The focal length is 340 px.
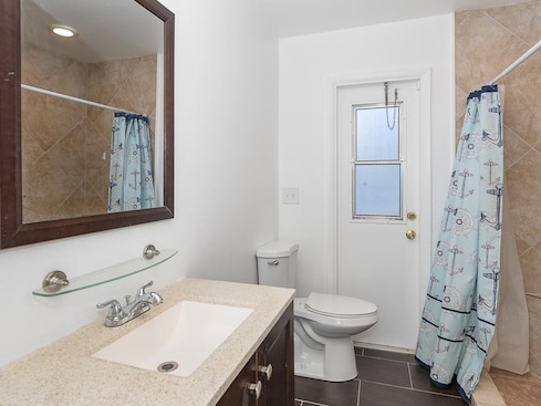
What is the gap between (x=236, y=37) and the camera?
6.63 ft

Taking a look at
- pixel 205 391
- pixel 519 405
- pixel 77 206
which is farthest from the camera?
pixel 519 405

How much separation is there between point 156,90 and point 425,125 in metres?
2.00

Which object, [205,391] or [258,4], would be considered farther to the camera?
[258,4]

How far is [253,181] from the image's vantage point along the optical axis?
7.66ft

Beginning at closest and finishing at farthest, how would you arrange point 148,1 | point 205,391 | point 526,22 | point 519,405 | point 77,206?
point 205,391, point 77,206, point 148,1, point 519,405, point 526,22

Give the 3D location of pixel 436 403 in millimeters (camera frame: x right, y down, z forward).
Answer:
(954, 1151, 2031)

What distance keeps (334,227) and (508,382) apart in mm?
1432

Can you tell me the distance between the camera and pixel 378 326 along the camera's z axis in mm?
2697

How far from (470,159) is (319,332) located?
1435 mm

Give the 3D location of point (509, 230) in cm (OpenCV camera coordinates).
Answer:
(154, 18, 225)

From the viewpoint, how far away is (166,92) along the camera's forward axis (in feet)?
4.48

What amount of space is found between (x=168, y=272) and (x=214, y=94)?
3.10 ft

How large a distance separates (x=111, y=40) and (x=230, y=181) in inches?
39.4

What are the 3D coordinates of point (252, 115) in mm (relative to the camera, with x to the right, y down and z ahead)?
(-123, -600, 2308)

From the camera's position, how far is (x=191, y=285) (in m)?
1.43

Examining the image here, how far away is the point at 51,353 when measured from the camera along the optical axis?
0.88 meters

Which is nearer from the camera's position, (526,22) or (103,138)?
(103,138)

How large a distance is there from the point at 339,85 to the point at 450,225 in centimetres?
132

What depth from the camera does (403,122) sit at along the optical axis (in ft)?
8.54

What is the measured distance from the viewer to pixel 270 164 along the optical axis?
2.67 m

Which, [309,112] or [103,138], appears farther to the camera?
[309,112]

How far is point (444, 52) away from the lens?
2.47 metres
